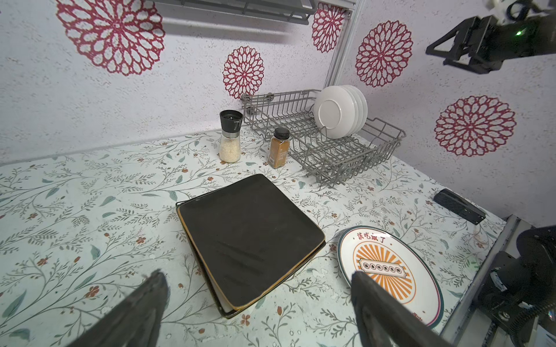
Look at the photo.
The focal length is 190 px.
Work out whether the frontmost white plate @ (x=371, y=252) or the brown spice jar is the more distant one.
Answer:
The brown spice jar
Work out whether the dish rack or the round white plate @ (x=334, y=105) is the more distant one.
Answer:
The dish rack
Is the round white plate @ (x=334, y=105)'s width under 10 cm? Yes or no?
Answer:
No
